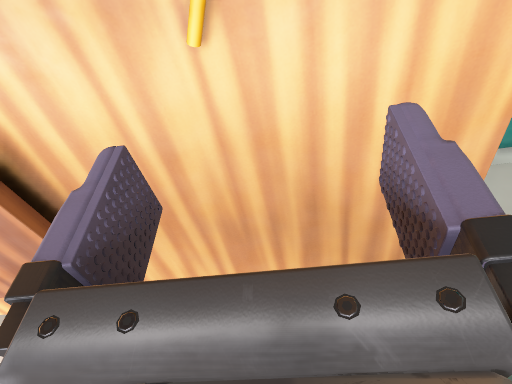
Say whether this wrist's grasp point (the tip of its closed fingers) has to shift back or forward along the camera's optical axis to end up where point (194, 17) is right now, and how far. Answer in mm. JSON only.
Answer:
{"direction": "forward", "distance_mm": 120}

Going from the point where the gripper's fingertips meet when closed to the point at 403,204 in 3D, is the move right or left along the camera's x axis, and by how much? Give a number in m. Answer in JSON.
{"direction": "right", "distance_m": 0.046}

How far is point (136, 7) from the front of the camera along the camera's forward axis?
0.843 feet

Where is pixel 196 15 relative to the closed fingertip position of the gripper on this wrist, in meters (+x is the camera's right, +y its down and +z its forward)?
(-0.046, -0.123, 0.119)

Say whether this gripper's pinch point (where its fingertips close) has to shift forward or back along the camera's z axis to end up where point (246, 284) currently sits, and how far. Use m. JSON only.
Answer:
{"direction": "back", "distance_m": 0.064}

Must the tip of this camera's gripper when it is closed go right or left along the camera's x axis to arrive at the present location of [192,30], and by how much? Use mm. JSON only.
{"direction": "left", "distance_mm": 51}

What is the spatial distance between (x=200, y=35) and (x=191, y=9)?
20 millimetres

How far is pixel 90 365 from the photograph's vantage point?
0.202ft

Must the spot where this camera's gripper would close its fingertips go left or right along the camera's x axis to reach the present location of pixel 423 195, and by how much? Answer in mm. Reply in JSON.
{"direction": "right", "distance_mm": 44}

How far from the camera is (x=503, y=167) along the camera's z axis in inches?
50.27

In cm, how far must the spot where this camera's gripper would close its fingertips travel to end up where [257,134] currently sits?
22.0

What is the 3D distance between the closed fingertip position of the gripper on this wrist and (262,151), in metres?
0.234

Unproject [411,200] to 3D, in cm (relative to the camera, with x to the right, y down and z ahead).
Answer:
(4.6, 0.3, 9.8)

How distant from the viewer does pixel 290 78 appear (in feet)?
0.981

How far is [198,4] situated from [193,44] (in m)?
0.030

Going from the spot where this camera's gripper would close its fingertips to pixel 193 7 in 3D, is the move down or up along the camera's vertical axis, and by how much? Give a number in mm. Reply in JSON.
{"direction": "up", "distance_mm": 127}

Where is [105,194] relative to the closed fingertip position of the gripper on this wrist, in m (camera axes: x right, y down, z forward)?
(-0.050, 0.012, -0.023)

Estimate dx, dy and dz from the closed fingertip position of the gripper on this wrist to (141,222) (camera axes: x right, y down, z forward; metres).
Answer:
(-0.046, 0.023, -0.001)

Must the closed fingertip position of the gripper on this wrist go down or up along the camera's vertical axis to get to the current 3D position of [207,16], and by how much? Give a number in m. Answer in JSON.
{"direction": "up", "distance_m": 0.128}
